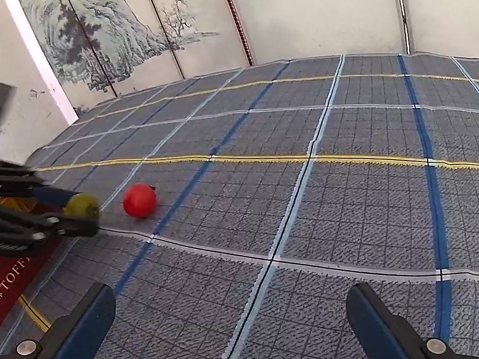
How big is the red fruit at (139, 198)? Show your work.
Actual span ~ 3.1 cm
Endpoints: (135, 217), (143, 183)
Apparent span = sqrt((143 - 135)**2 + (217 - 183)**2) = 35 px
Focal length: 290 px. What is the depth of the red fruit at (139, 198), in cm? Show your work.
Depth = focal length * actual span / apparent span = 290 * 3.1 / 35 = 25.7 cm
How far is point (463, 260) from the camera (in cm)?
12.6
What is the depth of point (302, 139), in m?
0.273
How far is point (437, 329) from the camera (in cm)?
10.7
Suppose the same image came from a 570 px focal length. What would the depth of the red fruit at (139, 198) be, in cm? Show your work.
Depth = focal length * actual span / apparent span = 570 * 3.1 / 35 = 50.5 cm
